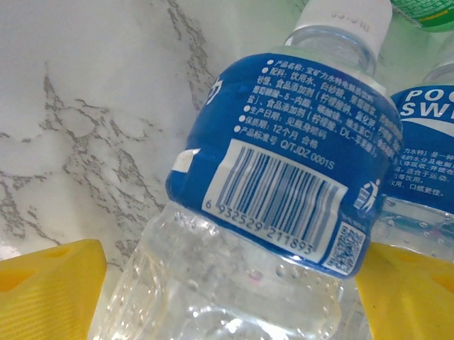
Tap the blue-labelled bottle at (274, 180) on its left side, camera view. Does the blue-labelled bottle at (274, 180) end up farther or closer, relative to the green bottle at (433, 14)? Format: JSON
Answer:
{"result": "closer"}
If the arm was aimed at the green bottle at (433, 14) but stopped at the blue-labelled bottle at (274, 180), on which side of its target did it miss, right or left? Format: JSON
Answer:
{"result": "left"}
